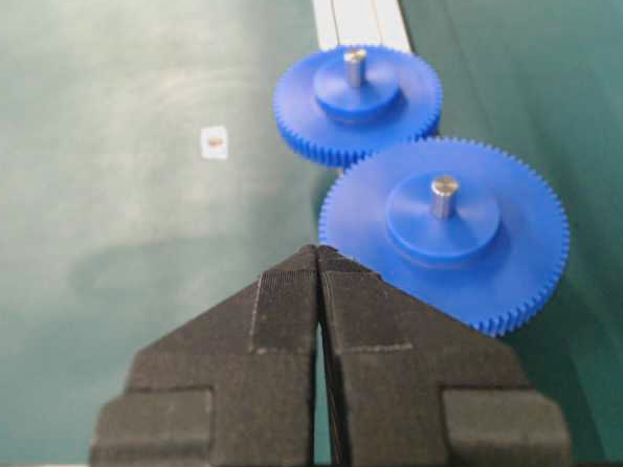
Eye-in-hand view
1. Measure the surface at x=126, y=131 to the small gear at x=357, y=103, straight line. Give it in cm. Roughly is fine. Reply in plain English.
Estimated: 17 cm.
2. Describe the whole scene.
Two blue toothed gears, one larger than the other, sit next to each other on a dark green surface, each with a silver metal shaft sticking up through its raised hub. A pale strip runs up to the top edge behind the smaller gear, and a small whitish square with a brownish mark lies to the left. Dark gripper fingers reach up from the bottom of the view and cover part of the larger gear.
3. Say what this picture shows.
Two blue plastic gears with metal shafts through their centres sit side by side on a green surface, with dark gripper fingers in the foreground.
